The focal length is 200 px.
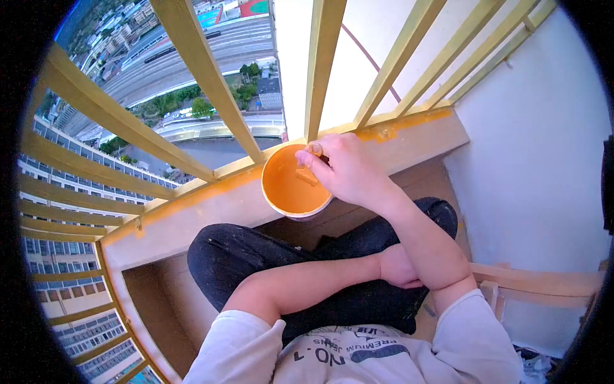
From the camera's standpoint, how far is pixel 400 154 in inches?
18.15

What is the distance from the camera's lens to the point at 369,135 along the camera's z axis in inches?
18.18

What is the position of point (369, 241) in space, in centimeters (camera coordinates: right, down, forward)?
(12.6, 13.7, 45.6)

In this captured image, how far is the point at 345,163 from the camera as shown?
228 millimetres

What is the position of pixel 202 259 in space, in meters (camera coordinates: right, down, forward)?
(-0.197, 0.126, 0.277)

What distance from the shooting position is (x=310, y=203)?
372 mm

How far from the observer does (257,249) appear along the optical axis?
331 millimetres

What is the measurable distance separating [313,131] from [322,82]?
142 mm

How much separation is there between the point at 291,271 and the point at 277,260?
4.8cm

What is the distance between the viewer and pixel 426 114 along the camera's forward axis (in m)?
0.499

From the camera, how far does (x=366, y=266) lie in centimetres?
35.6

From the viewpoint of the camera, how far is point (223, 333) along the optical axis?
172 millimetres

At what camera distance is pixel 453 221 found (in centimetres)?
38.3

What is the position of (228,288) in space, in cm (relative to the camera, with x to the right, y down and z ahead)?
(-15.2, 17.4, 27.7)
